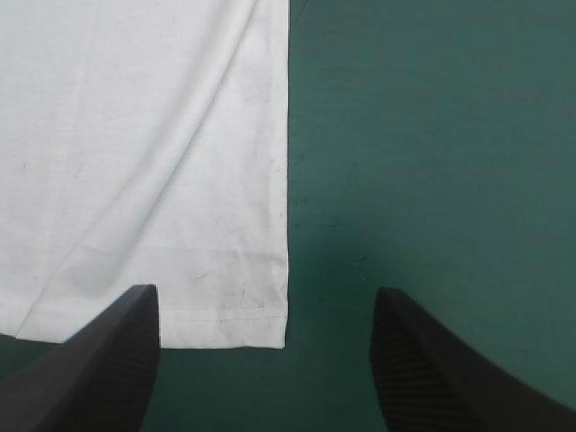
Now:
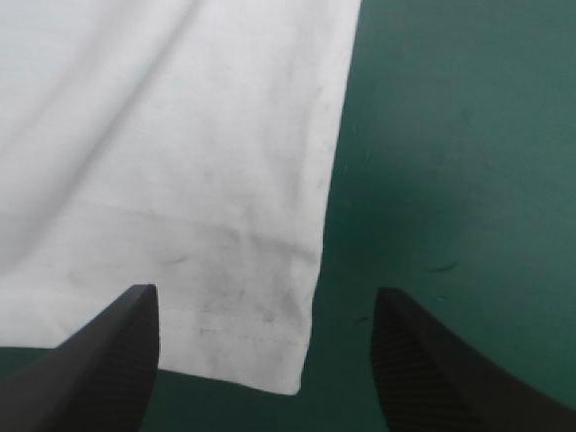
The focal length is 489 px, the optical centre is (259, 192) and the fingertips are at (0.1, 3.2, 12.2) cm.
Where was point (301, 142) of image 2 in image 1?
[266, 192]
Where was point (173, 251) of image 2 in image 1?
[200, 271]
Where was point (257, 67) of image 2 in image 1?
[237, 154]
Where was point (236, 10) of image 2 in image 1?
[223, 126]
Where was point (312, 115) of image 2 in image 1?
[270, 176]
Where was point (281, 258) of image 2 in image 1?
[264, 265]
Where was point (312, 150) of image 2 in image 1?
[273, 196]
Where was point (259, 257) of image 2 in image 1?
[251, 266]
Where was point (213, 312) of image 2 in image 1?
[227, 308]
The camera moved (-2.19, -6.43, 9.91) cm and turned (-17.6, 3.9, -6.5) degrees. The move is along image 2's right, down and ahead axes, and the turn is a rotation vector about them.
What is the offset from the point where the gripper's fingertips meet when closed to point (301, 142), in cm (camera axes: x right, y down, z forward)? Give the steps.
Same point in image 1: (266, 192)
Lens distortion: small
Corrected for the turn = (266, 192) rotated by (17.6, -3.9, 6.5) degrees = (241, 36)
Disparity in y = 36 - 142 = -106 px
Pixels from centre = 36 - 192 = -156 px
Depth = (focal length * move down - pixels from centre * move ahead) / disparity = (489 * (-6.43) - (-156) * 9.91) / (-106) = (-3144.27 - (-1545.96)) / (-106) = -1598.31 / (-106) = 15.1 cm
Right of the camera = (x - centre x) * depth / focal length = (301 - 259) * 15.1 / 489 = 1.3 cm
Down from the camera = (y - centre y) * depth / focal length = (142 - 192) * 15.1 / 489 = -1.5 cm
From the fingertips = (right, down, depth) - fingertips = (1.3, -1.5, 15.1) - (0.1, 3.2, 12.2) = (1.2, -4.7, 2.9) cm
Between the fingers? no
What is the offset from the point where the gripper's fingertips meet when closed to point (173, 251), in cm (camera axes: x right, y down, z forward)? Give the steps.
Same point in image 1: (200, 271)
Lens distortion: small
Corrected for the turn = (200, 271) rotated by (17.6, -3.9, 6.5) degrees = (166, 111)
Disparity in y = 111 - 251 = -140 px
Pixels from centre = 111 - 192 = -81 px
Depth = (focal length * move down - pixels from centre * move ahead) / disparity = (489 * (-6.43) - (-81) * 9.91) / (-140) = (-3144.27 - (-802.71)) / (-140) = -2341.56 / (-140) = 16.7 cm
Right of the camera = (x - centre x) * depth / focal length = (173 - 259) * 16.7 / 489 = -2.9 cm
Down from the camera = (y - centre y) * depth / focal length = (251 - 192) * 16.7 / 489 = 2.0 cm
From the fingertips = (right, down, depth) - fingertips = (-2.9, 2.0, 16.7) - (0.1, 3.2, 12.2) = (-3.0, -1.2, 4.5) cm
Between the fingers? no
